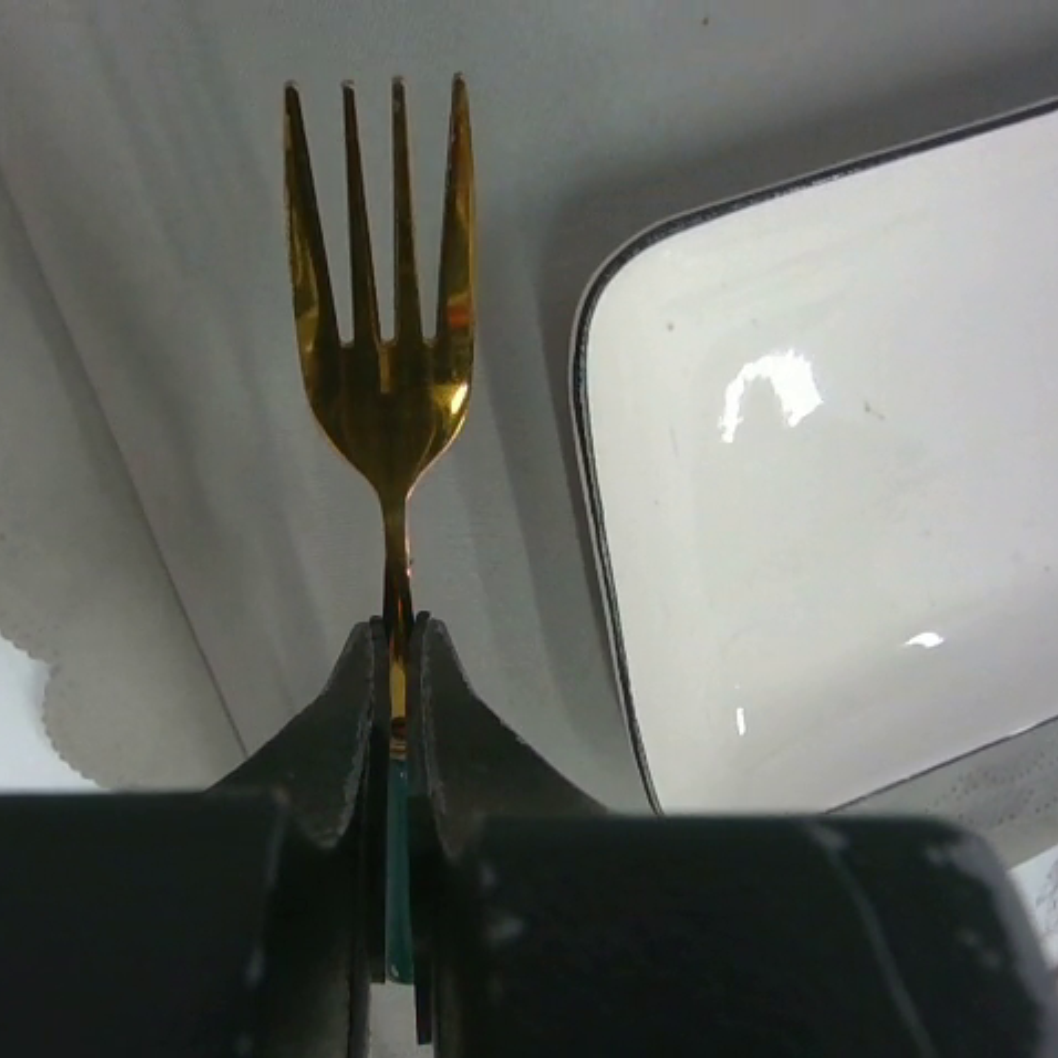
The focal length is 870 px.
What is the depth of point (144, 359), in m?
0.165
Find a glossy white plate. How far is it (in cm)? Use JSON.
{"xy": [844, 370], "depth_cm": 19.4}
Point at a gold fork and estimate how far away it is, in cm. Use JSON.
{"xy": [390, 399], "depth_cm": 12.8}
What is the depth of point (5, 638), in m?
0.184
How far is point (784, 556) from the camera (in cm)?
20.9
